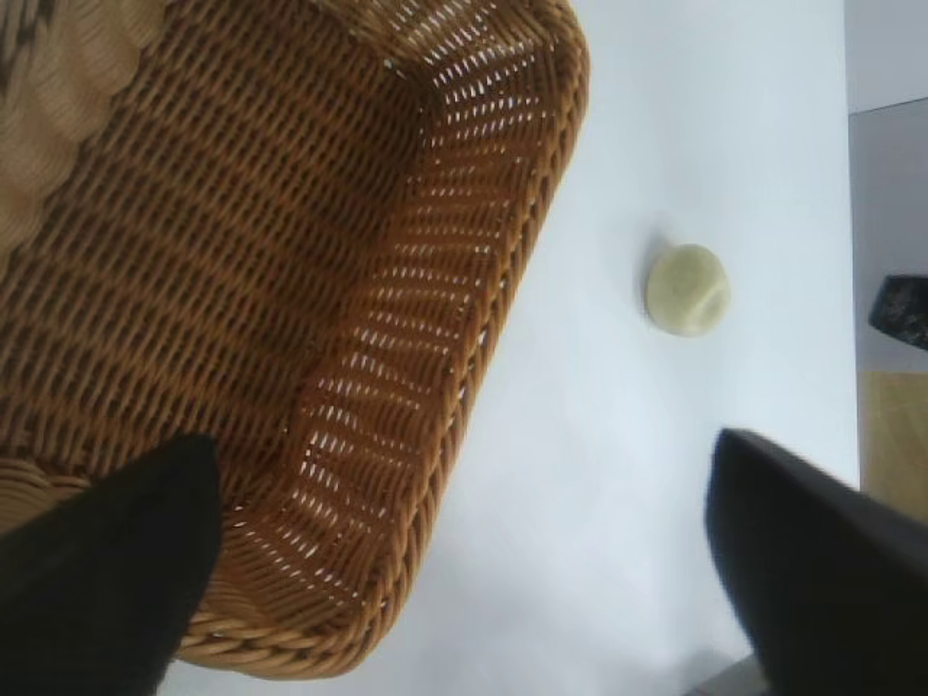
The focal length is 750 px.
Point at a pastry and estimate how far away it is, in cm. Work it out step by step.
Location: (686, 287)
Edge pixels: (688, 245), (688, 335)
Span in pixels = 335 - 245 = 90 px
Actual span ~ 6.1 cm
Distance from the camera = focal length * actual span / span in pixels = 750 * 6.1 / 90 = 50.8 cm
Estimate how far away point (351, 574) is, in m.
0.27
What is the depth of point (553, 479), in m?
0.45
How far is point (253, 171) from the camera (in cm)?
31.3
